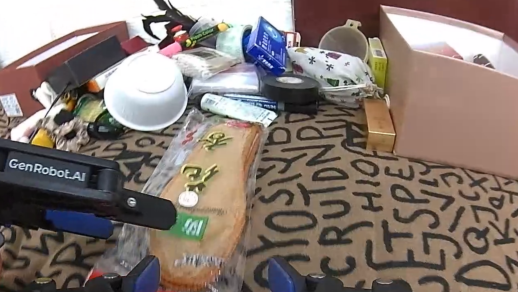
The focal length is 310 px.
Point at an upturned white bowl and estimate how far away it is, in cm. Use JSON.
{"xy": [145, 94], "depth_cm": 35.0}
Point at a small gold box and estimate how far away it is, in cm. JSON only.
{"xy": [379, 123], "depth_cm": 29.4}
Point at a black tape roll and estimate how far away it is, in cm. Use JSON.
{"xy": [291, 88], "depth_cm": 35.5}
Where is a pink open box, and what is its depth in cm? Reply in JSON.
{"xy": [452, 106], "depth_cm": 22.1}
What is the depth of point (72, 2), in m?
0.62
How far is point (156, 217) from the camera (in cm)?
17.9
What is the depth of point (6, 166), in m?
0.12
